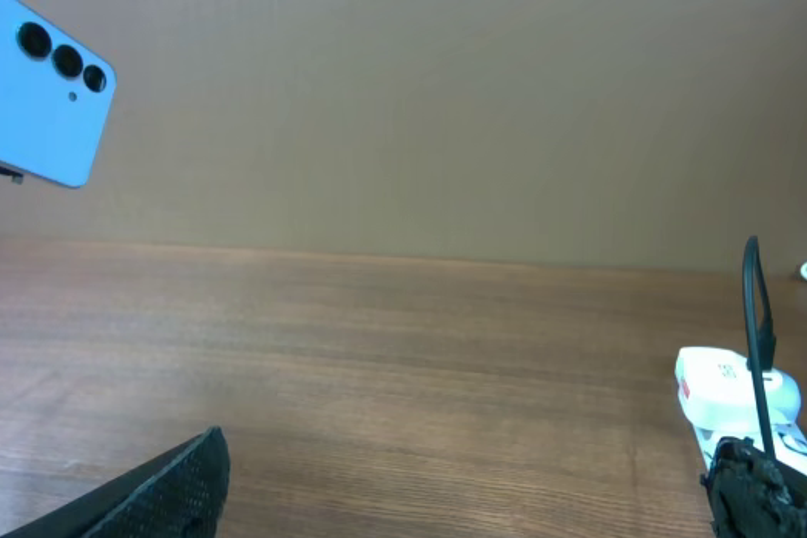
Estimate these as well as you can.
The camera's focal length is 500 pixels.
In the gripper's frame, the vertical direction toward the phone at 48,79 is up.
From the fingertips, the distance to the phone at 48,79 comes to 0.272 m.
